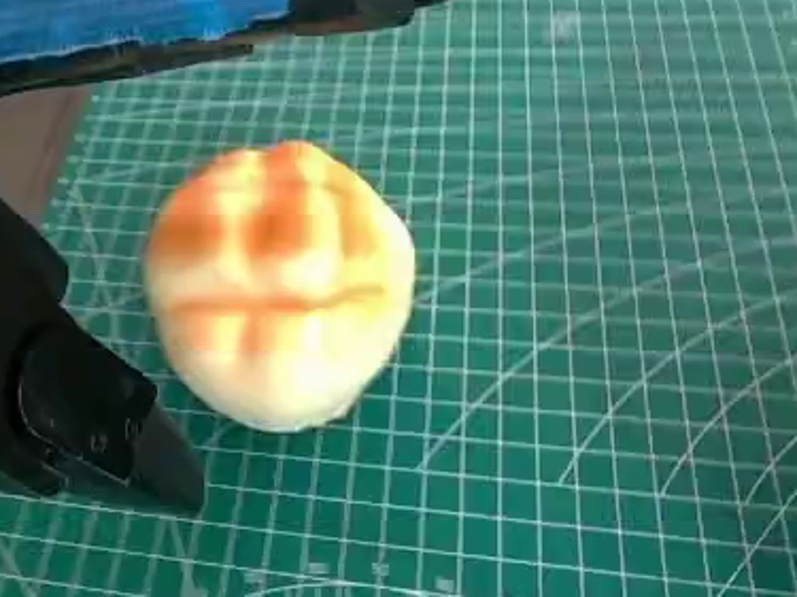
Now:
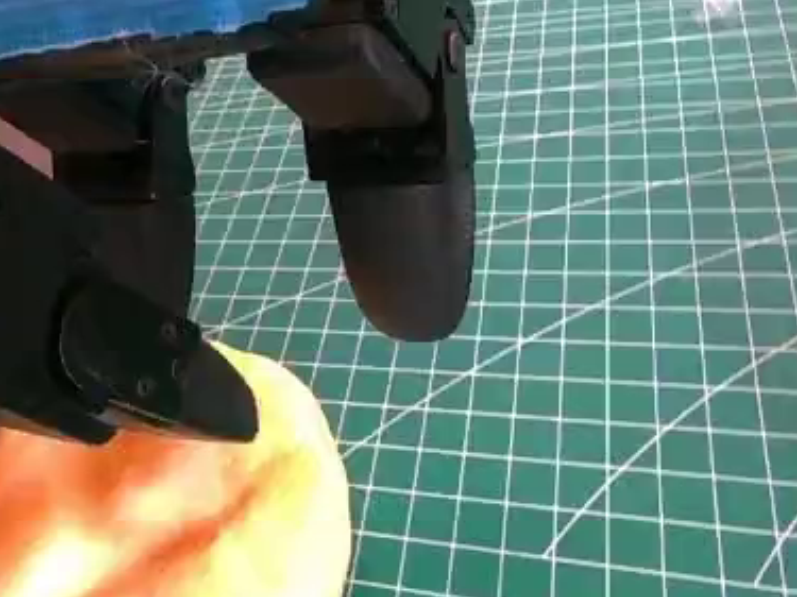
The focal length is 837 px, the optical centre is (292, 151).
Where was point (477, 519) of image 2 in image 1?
[369, 444]
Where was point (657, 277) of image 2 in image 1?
[505, 257]
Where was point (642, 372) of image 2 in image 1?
[491, 332]
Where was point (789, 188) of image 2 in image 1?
[603, 189]
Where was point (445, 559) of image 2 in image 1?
[345, 474]
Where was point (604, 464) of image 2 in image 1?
[461, 402]
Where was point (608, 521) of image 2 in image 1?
[463, 443]
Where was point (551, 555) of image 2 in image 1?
[423, 469]
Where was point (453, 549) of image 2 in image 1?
[351, 466]
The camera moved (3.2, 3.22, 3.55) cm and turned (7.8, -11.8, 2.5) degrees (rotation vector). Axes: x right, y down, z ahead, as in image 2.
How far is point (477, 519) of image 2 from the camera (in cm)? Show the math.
In image 1: (369, 444)
Lens distortion: small
With the camera's turn undone = (369, 444) rotated by (-7.8, 11.8, -2.5) degrees = (577, 588)
Disparity in x = 577 - 477 = 100 px
Pixels from centre = 577 - 292 = 285 px
Depth = (focal length · move right - pixels from centre · move ahead) / disparity = (837 · 3.2 - 285 · 3.55) / 100 = (2678.4 - 1011.75) / 100 = 1666.65 / 100 = 16.7 cm
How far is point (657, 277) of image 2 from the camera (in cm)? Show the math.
In image 1: (505, 257)
Lens distortion: small
With the camera's turn undone = (505, 257) rotated by (-7.8, 11.8, -2.5) degrees = (719, 375)
Disparity in y = 375 - 277 = 98 px
Pixels from centre = 375 - 151 = 224 px
Depth = (focal length · move down - pixels from centre · move ahead) / disparity = (837 · 3.22 - 224 · 3.55) / 98 = (2695.14 - 795.2) / 98 = 1899.94 / 98 = 19.4 cm
